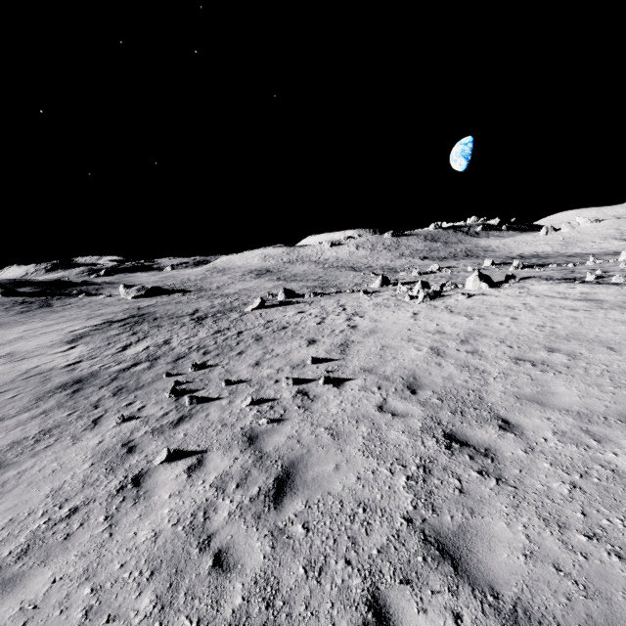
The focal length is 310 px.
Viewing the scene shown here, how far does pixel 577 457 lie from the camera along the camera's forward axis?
15.5 feet

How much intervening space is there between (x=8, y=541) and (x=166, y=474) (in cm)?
224

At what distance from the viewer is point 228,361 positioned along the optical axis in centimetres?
1280

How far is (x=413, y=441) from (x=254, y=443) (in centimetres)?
312

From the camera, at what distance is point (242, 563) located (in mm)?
3848

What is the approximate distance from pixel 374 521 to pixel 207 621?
2.16 m

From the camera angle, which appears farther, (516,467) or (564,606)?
(516,467)

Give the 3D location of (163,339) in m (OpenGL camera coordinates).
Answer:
(-9.34, -1.68, -19.59)

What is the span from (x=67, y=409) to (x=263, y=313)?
16.1 meters

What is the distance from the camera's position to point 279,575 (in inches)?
143

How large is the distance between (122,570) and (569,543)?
536 centimetres

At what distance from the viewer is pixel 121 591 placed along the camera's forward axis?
3.72 m

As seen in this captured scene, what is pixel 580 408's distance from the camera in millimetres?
5844

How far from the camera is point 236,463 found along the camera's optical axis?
19.2ft

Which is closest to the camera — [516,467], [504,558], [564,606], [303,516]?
[564,606]

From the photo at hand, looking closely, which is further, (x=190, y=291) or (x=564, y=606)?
(x=190, y=291)

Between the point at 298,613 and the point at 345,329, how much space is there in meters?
12.3

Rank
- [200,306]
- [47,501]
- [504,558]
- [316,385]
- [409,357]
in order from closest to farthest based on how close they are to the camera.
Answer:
[504,558], [47,501], [316,385], [409,357], [200,306]

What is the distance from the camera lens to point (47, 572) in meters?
4.12

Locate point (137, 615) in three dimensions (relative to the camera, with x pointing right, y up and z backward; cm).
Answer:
(-192, -331, -342)

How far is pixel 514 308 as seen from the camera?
13.0 m

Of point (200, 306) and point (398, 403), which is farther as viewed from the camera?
point (200, 306)

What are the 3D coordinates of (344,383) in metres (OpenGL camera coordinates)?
(0.88, -1.96, -8.65)
